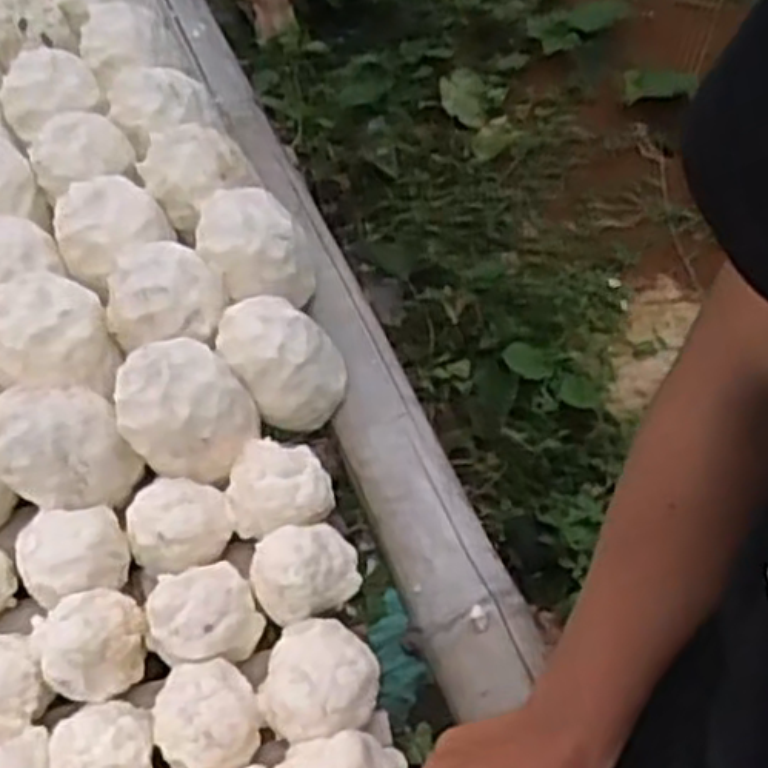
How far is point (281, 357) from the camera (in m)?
0.76
